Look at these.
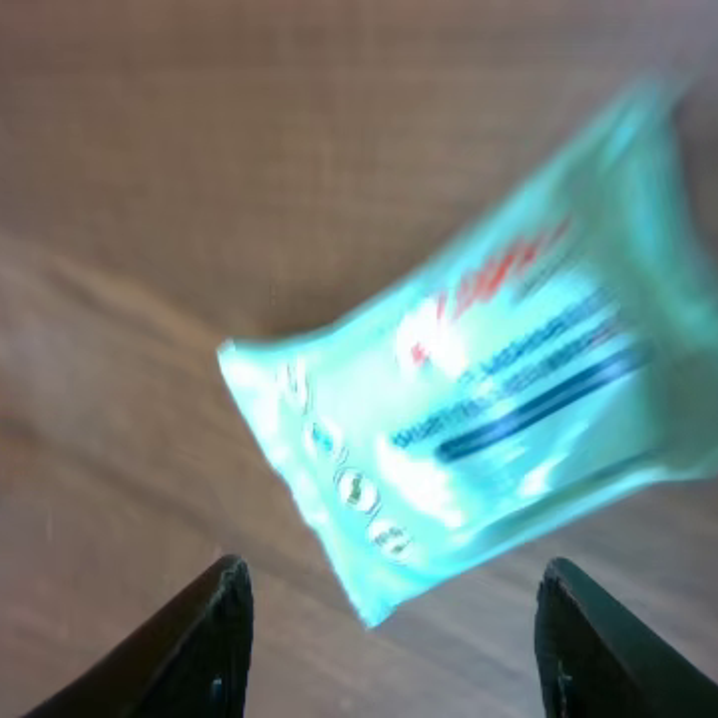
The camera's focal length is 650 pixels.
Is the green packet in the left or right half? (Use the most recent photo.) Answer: right
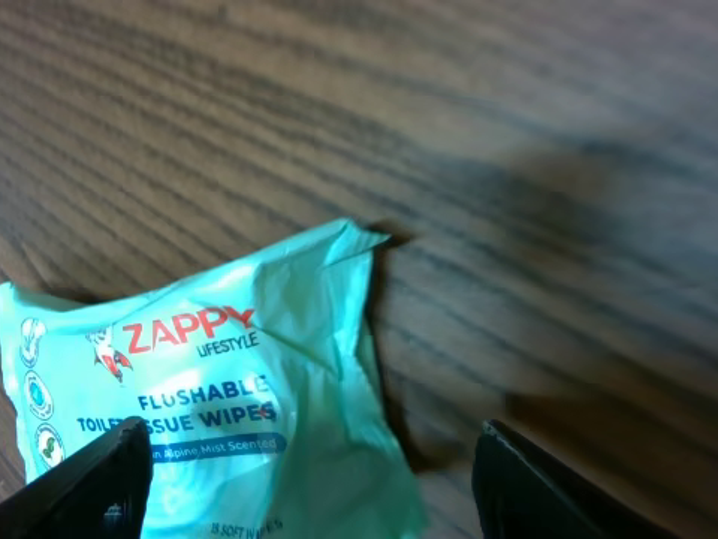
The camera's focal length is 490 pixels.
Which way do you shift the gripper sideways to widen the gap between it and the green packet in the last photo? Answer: right
